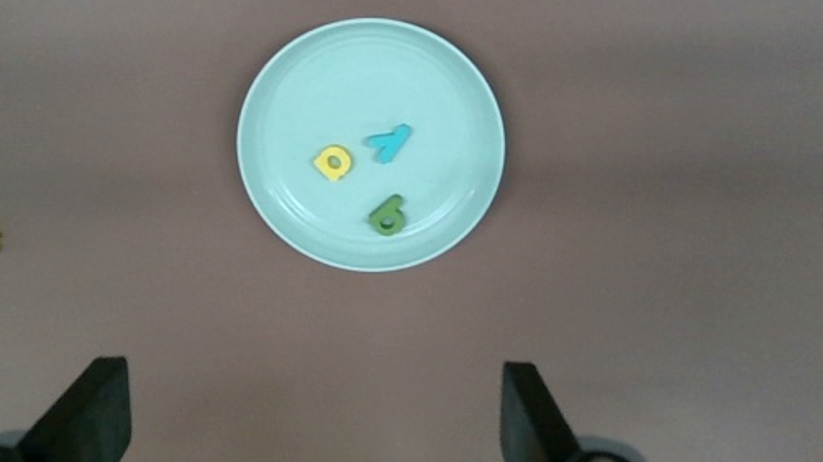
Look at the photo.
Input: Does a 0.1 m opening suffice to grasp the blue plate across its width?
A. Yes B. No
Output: B
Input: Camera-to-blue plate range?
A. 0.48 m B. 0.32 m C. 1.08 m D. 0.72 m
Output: A
